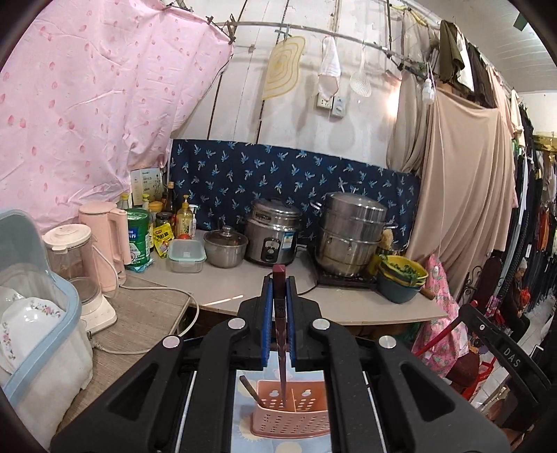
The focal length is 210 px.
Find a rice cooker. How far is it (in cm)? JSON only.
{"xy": [273, 237], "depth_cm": 87.5}
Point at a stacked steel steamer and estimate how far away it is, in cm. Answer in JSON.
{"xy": [353, 233], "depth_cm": 78.8}
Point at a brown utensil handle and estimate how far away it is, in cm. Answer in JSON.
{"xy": [249, 387], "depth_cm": 22.1}
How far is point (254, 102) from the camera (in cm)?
107.4
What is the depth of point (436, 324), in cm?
75.8
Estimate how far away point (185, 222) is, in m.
0.940
